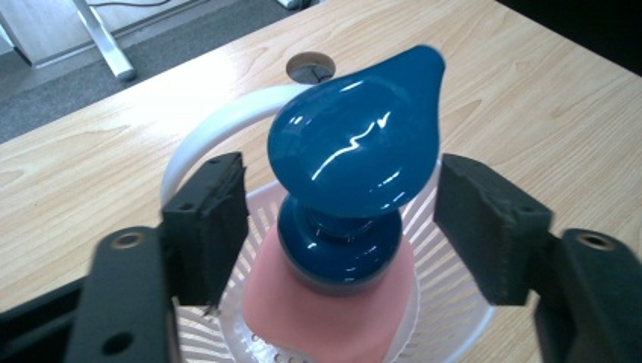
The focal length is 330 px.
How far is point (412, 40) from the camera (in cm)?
35.0
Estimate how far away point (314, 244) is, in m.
0.079
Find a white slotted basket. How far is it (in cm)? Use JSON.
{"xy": [448, 313], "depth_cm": 15.3}
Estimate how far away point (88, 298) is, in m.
0.056
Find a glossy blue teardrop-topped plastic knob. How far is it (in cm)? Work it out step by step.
Pixel: (353, 139)
Edge pixels: (278, 178), (436, 116)
Span in pixels = sqrt((436 - 278)**2 + (178 - 116)**2) = 170 px
True span ~ 3.0 cm
Depth = focal length * true span / span in pixels = 330 * 3.0 / 170 = 5.8 cm
